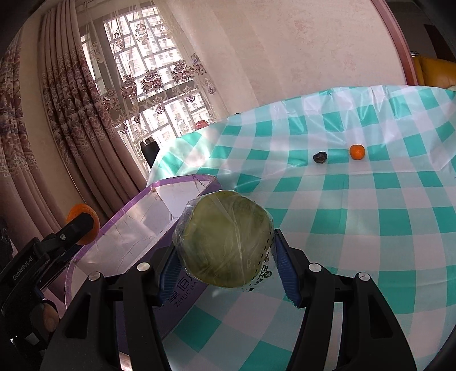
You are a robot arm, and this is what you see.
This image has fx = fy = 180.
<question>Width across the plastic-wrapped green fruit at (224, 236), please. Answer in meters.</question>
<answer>0.060 m</answer>
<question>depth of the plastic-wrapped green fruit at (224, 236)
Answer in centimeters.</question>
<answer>10.0 cm</answer>
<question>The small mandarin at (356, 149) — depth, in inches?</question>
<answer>13.0 in</answer>
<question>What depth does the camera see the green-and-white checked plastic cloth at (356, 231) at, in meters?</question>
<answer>0.202 m</answer>
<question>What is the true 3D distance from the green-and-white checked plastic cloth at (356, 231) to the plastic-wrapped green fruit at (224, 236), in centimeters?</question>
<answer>21.8 cm</answer>
